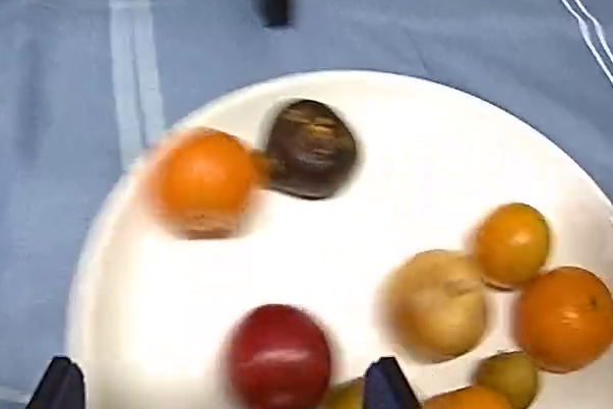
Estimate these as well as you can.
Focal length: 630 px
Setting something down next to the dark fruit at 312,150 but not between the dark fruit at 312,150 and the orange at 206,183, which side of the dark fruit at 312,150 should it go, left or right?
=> right
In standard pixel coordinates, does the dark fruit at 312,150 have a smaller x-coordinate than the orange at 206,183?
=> no
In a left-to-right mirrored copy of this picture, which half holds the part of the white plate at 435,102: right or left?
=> left
